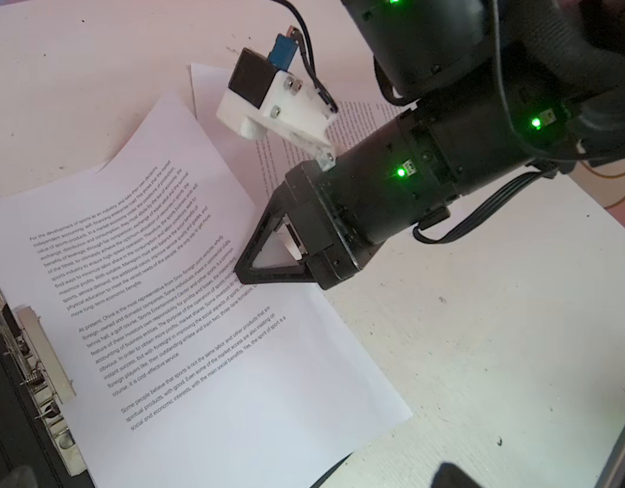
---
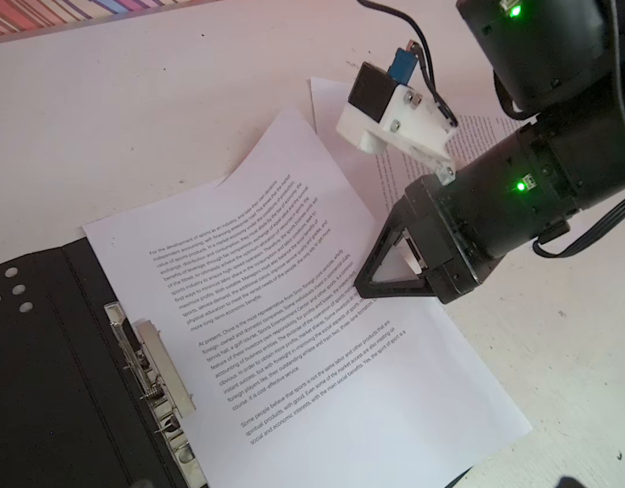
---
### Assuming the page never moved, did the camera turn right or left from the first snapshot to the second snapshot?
left

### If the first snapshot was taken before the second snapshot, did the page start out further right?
no

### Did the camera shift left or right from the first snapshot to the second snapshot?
left

